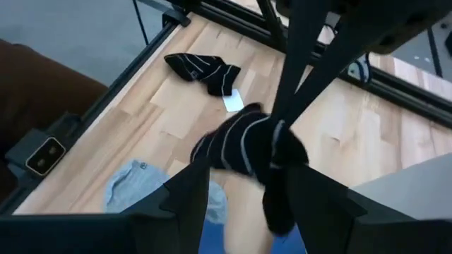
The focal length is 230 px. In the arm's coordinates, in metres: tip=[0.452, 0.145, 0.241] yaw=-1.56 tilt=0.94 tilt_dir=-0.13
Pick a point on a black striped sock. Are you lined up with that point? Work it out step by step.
Black striped sock: at (243, 144)
Going straight down, the gripper lands at: (247, 168)
Error right in the picture ≈ -0.003 m
Error up in the picture ≈ 0.012 m
Picture right, in the arm's axes = (cos(yaw), sin(yaw)) = (cos(-1.56), sin(-1.56)) = (0.011, -1.000)
Picture up, in the arm's axes = (-sin(yaw), cos(yaw)) = (1.000, 0.011)
Move = error right * picture right + error up * picture up = -0.003 * (0.011, -1.000) + 0.012 * (1.000, 0.011) = (0.012, 0.003) m
Target = tip + move = (0.452, 0.145) + (0.012, 0.003) = (0.464, 0.148) m
Distance to move = sqrt(0.012^2 + 0.003^2) = 0.012 m
Lined up (within 0.02 m)? 0.012 < 0.02, so yes
